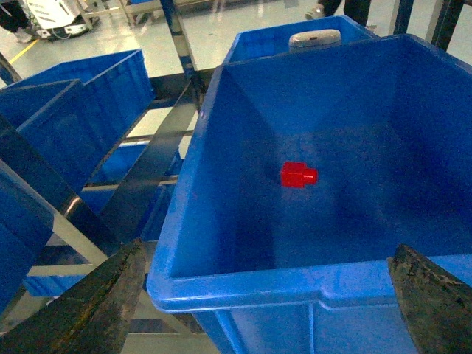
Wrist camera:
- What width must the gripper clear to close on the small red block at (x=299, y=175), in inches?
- ~2.4 inches
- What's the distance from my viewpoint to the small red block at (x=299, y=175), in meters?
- ~0.495 meters
